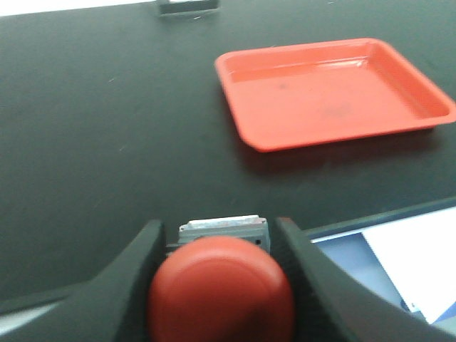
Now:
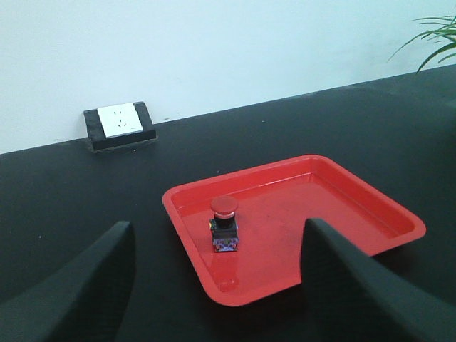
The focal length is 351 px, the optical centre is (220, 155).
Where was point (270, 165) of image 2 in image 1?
[324, 44]
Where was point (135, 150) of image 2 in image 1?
[197, 18]
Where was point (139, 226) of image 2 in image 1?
[194, 83]
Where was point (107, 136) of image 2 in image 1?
[171, 1]
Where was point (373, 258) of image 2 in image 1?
[399, 135]
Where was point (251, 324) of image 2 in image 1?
[274, 165]
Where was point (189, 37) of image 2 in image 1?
out of view
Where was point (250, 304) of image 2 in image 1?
[277, 152]
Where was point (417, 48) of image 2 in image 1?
out of view
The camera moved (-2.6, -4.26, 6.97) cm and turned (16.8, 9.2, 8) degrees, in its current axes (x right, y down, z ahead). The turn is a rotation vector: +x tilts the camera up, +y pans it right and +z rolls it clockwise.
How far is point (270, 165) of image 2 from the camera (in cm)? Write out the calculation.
Same point in image 1: (324, 44)
Lens distortion: small
Corrected for the turn = (324, 44) rotated by (-16.8, -9.2, -8) degrees = (253, 144)
Disparity in y = 144 − 165 = -21 px
Pixels from centre = 144 − 155 = -11 px
Depth = (focal length × move down − pixels from centre × move ahead) / disparity = (351 × (-4.26) − (-11) × 6.97) / (-21) = (-1495.26 − (-76.67)) / (-21) = -1418.59 / (-21) = 67.6 cm
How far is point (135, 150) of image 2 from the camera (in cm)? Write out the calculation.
Same point in image 1: (197, 18)
Lens distortion: small
Corrected for the turn = (197, 18) rotated by (-16.8, -9.2, -8) degrees = (131, 133)
Disparity in y = 133 − 150 = -17 px
Pixels from centre = 133 − 155 = -22 px
Depth = (focal length × move down − pixels from centre × move ahead) / disparity = (351 × (-4.26) − (-22) × 6.97) / (-17) = (-1495.26 − (-153.34)) / (-17) = -1341.92 / (-17) = 78.9 cm
